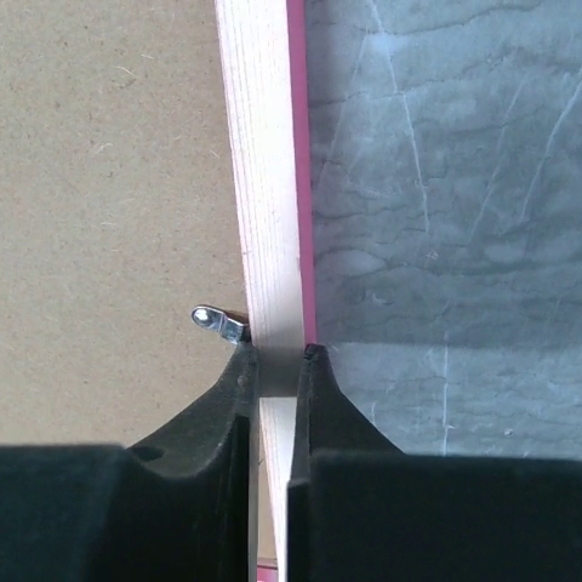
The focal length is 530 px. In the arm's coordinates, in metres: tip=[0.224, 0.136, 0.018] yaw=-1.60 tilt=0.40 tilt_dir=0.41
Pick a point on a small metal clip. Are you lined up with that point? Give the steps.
Small metal clip: pixel (211, 318)
Where the gripper would land: (293, 330)
Offset right in the picture ≈ -0.025 m
Offset up in the picture ≈ 0.003 m
Picture right, in the arm's axes = (cos(yaw), sin(yaw)) = (cos(-1.60), sin(-1.60)) = (-0.029, -1.000)
Picture up, in the arm's axes = (-sin(yaw), cos(yaw)) = (1.000, -0.029)
Move = offset right × picture right + offset up × picture up = -0.025 × (-0.029, -1.000) + 0.003 × (1.000, -0.029) = (0.004, 0.025) m
Target = tip + move = (0.224, 0.136) + (0.004, 0.025) = (0.228, 0.161) m
Distance to move = √(0.004² + 0.025²) = 0.025 m
Lined up (within 0.02 m)? 0.025 ≥ 0.02, so no
